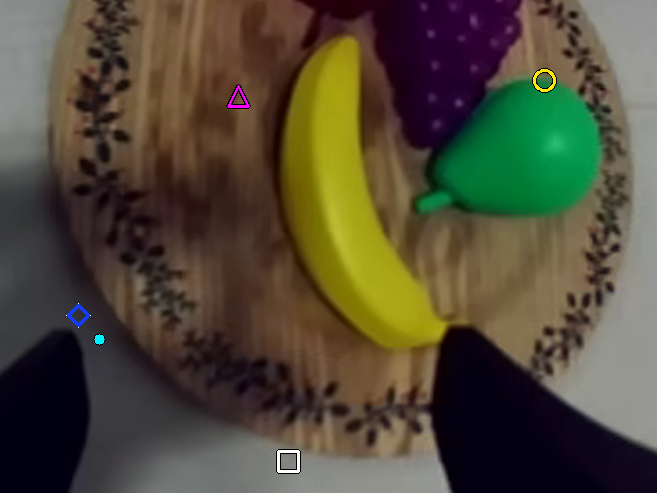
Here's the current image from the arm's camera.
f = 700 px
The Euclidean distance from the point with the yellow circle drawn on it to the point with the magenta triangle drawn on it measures 13.9 centimeters.
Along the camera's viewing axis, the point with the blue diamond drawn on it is 26.8 centimeters out.
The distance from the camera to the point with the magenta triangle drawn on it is 30.1 centimeters.
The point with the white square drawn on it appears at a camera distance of 29.1 centimeters.
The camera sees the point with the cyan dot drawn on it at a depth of 26.9 centimeters.
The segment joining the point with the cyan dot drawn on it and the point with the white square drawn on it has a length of 9.5 centimeters.
